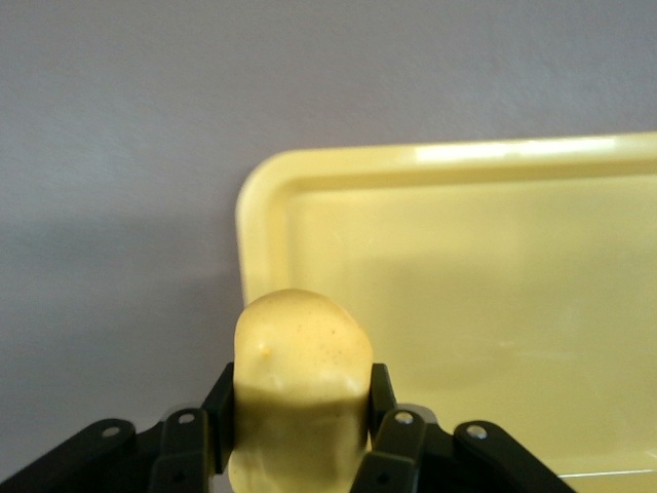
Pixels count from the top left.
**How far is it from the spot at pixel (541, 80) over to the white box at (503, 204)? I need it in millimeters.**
not visible

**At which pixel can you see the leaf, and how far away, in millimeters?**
not visible

**Point to a yellow-orange potato, then give the depth in millimeters.**
(302, 386), 122 mm

